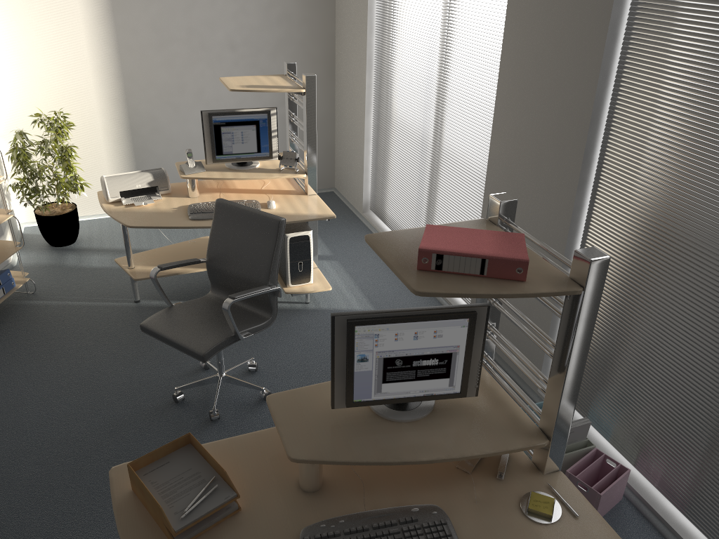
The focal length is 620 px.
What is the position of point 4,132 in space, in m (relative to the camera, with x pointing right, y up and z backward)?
(-2.99, 1.16, -5.24)

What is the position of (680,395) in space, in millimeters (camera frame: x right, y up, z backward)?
(1404, -551, -2721)

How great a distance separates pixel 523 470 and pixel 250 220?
1928mm

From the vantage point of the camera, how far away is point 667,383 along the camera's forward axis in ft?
9.12

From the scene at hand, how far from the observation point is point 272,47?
5723 millimetres

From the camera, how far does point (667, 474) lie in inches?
113

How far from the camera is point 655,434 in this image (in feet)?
9.50

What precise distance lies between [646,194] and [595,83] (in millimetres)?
557

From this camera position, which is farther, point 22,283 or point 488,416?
point 22,283

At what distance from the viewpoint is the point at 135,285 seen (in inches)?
174

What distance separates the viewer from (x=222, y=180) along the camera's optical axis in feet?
15.3

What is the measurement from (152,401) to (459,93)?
2.69m

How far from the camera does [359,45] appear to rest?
5358mm

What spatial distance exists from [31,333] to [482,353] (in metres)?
3.28

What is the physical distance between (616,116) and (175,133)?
13.6 feet

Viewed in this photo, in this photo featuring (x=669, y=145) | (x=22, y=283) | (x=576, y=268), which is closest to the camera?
(x=576, y=268)

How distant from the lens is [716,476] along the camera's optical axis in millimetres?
2606

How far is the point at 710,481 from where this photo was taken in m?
2.64

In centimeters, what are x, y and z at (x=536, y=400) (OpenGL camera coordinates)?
(102, -76, -361)

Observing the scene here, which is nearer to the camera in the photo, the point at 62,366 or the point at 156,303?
the point at 62,366

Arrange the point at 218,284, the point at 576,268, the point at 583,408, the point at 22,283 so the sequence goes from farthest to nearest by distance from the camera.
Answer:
the point at 22,283 → the point at 218,284 → the point at 583,408 → the point at 576,268

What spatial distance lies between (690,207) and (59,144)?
16.4ft

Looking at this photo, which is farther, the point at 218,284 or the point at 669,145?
the point at 218,284
